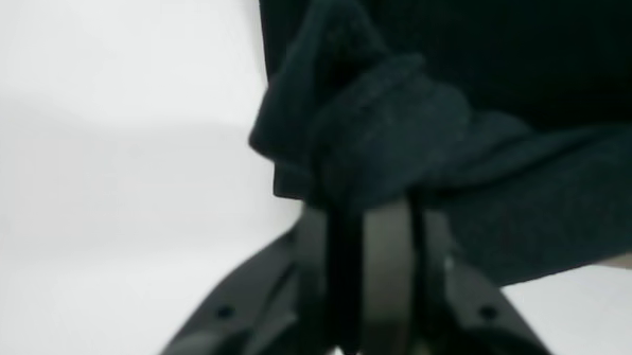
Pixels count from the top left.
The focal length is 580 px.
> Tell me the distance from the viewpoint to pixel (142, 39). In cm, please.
Looks like 25.9 centimeters.
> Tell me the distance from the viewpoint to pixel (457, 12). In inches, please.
The depth is 8.1 inches.
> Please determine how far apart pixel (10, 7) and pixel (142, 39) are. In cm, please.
The distance is about 6.5 centimeters.
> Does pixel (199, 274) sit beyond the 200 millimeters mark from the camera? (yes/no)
Yes
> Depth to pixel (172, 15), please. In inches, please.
Looks like 10.1 inches.
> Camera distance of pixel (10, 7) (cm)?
Close to 27.5 centimeters.
